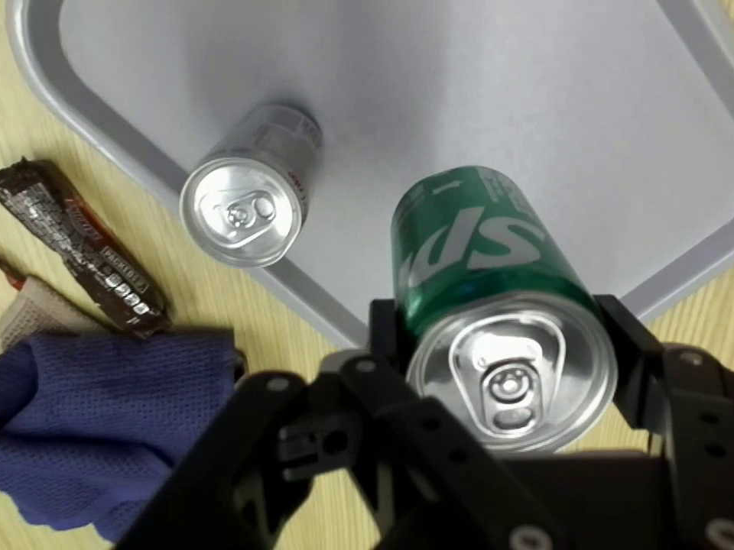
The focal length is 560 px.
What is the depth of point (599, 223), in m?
0.366
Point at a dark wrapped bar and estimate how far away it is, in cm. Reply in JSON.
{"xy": [81, 244], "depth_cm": 34.3}
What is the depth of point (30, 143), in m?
0.343
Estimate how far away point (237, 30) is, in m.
0.310
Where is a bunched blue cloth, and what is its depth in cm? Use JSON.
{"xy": [89, 421], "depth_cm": 36.6}
